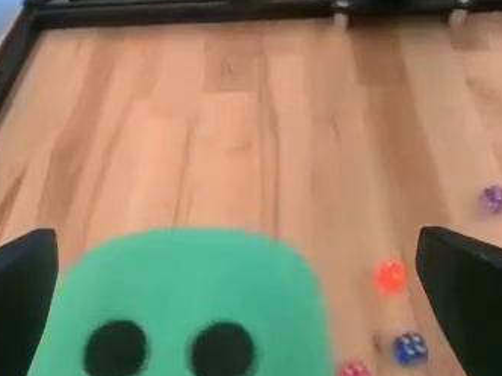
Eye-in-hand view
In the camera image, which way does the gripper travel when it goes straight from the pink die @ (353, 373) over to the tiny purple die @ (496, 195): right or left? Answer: Right
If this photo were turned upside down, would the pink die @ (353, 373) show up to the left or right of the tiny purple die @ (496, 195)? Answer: Right
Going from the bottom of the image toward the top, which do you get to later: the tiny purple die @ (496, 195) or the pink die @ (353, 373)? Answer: The tiny purple die
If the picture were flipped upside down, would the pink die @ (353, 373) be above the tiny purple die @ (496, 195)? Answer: Yes
